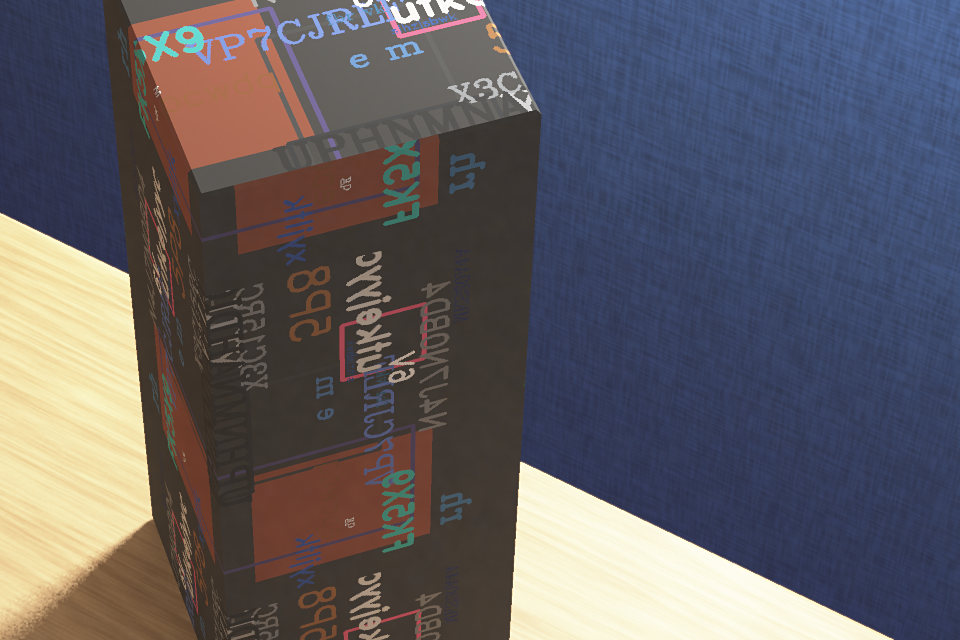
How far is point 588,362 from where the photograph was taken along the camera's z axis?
1341mm

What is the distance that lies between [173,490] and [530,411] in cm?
66.5

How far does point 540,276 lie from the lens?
1.317 meters

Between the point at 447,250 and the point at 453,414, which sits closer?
the point at 447,250

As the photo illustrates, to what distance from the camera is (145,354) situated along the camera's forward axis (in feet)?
2.356

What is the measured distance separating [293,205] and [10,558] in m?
0.211

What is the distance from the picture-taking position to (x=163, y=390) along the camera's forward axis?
0.704 m

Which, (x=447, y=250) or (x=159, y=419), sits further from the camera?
(x=159, y=419)

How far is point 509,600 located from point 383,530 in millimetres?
55

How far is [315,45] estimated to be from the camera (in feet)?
2.022

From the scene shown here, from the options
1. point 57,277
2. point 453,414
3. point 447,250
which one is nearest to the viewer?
point 447,250

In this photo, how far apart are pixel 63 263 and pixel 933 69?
15.60 inches

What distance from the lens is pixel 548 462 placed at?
4.628ft

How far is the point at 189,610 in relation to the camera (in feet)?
2.496

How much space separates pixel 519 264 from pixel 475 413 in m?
0.048

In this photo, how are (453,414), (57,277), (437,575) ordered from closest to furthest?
(453,414) → (437,575) → (57,277)

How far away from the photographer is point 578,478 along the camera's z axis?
1407 millimetres

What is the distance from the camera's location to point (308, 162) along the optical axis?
1.954ft

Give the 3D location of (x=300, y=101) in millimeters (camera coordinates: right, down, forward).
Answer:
(-36, -44, 606)

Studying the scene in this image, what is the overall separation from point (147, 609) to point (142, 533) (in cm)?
2.4

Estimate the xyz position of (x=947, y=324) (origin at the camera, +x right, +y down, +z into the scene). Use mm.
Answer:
(185, 2, 1199)

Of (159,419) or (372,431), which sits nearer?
(372,431)

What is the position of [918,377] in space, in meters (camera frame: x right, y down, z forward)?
(0.178, 0.023, 1.230)
